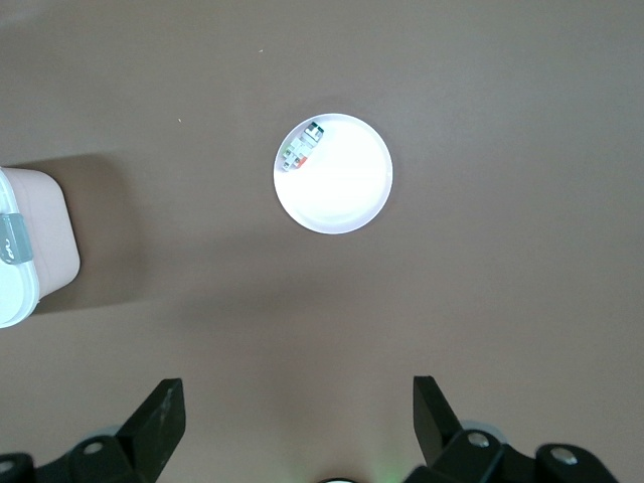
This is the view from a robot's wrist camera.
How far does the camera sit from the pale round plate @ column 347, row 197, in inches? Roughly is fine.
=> 24 in
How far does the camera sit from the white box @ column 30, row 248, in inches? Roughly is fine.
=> 20 in
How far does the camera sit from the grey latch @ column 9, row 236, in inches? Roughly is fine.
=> 20 in
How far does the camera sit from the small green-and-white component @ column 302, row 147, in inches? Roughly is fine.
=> 23 in
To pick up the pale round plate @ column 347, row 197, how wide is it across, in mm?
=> 184 mm
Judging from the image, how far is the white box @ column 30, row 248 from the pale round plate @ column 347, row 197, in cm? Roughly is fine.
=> 45 cm
